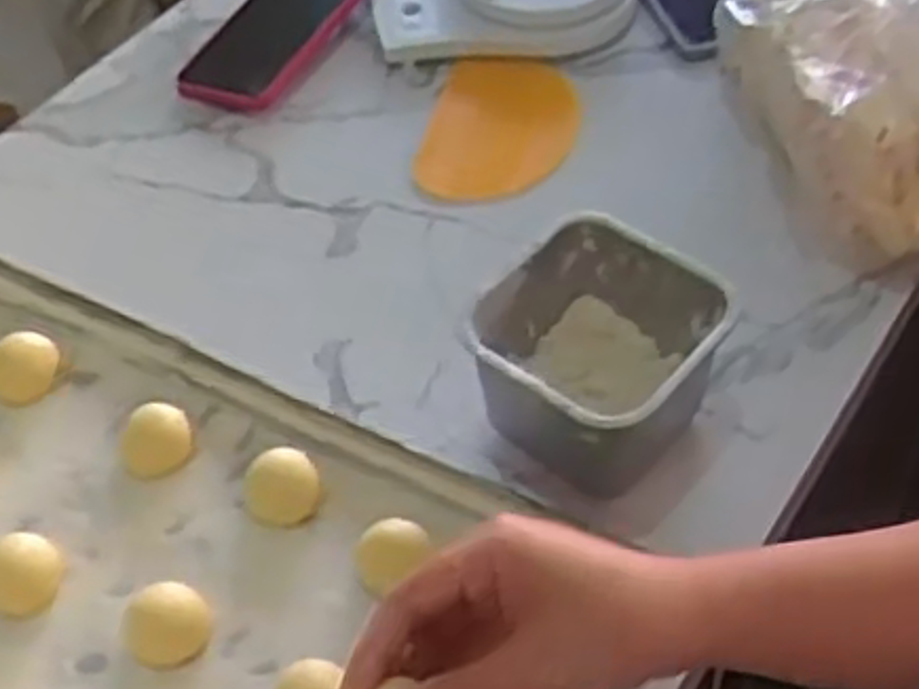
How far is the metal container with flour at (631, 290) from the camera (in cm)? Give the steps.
Opposite edges: (662, 244), (523, 451)
Actual span ~ 13.3 cm
Span in the image = sqrt((662 - 523)**2 + (451 - 244)**2) = 249 px
Focal length ~ 1220 px
Distance = focal length * actual span / span in the image = 1220 * 13.3 / 249 = 65.2 cm
